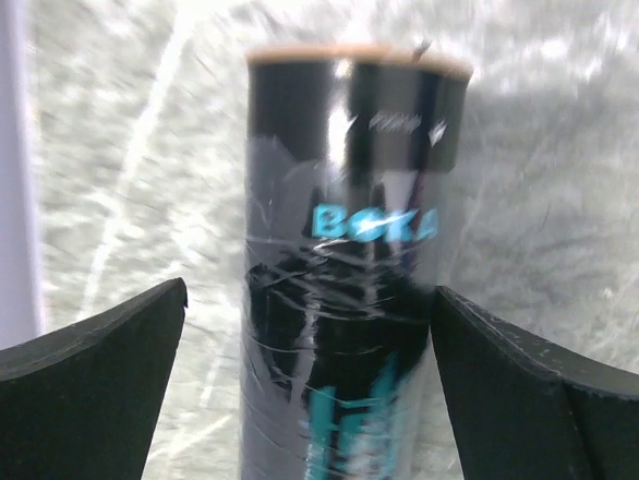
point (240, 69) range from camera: 17.6 cm
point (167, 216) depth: 19.8 cm
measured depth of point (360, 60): 9.9 cm
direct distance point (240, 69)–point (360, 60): 9.2 cm
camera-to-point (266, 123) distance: 11.2 cm
